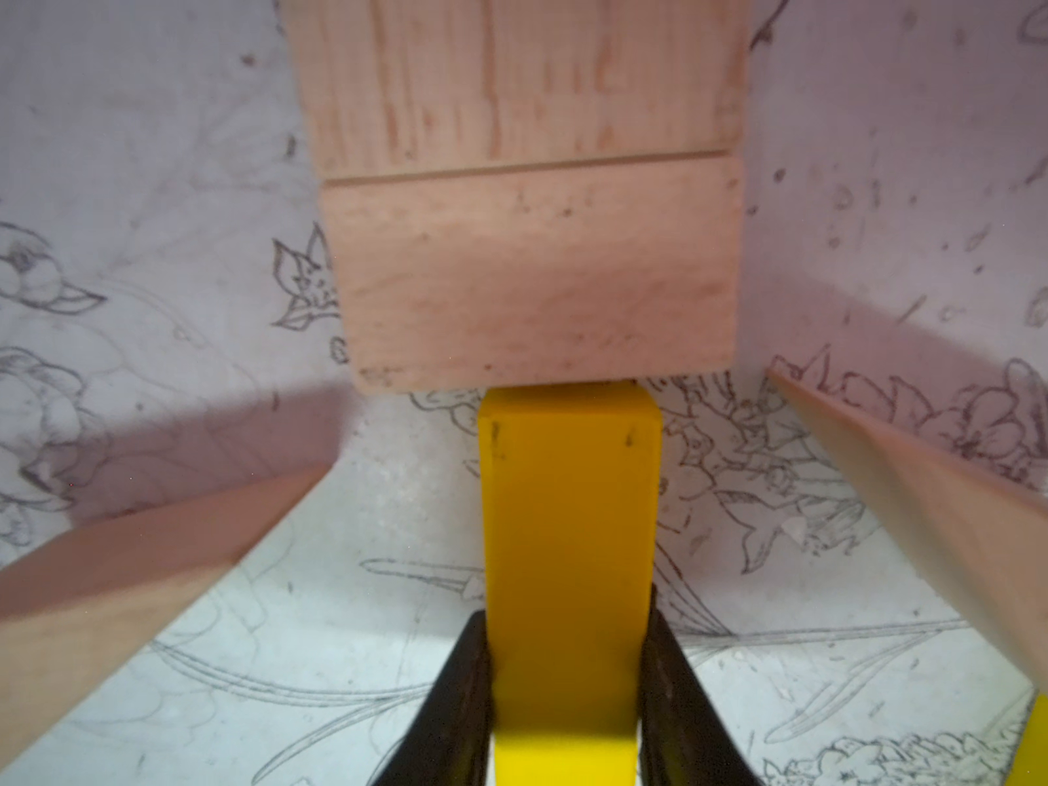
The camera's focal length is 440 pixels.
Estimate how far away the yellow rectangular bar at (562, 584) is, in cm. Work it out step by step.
Real size ≈ 2.9 cm
Edges: (486, 584), (650, 584)
Size in the image = 650 − 486 = 164 px
Distance = focal length × real size / size in the image = 440 × 2.9 / 164 = 7.8 cm
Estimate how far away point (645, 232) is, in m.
0.063
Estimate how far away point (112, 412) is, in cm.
8.6
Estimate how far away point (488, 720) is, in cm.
8.6
